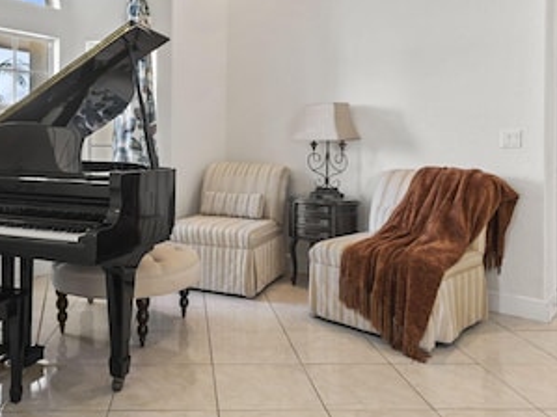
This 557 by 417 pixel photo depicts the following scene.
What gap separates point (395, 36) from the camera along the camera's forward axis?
13.4ft

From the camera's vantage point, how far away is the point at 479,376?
284 centimetres

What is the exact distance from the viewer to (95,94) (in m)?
2.74

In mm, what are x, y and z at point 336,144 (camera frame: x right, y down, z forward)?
(446, -536, 4442)

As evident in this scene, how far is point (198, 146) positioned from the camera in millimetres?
4670

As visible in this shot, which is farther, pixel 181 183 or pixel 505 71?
pixel 181 183

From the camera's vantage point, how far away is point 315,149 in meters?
4.54

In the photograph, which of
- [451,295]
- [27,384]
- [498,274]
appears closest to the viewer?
[27,384]

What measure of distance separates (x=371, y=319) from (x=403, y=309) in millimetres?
225

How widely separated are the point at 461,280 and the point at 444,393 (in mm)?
853

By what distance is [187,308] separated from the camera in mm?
3628

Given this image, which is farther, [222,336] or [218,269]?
[218,269]

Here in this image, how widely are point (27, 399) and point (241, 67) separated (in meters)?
3.40

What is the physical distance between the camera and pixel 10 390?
2314mm

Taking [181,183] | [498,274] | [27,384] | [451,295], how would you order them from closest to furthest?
1. [27,384]
2. [451,295]
3. [498,274]
4. [181,183]

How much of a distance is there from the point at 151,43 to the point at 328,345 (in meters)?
1.93

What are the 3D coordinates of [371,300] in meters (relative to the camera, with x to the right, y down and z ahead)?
(0.51, 0.51, 3.23)

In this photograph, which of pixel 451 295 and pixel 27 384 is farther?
pixel 451 295

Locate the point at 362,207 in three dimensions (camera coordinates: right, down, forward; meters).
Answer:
(0.62, -0.02, 4.33)

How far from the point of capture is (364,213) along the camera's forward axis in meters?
4.34

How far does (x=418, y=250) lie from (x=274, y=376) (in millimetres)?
1103

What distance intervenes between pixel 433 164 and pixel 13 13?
11.1 ft

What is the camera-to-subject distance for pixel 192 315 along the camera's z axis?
3565 mm
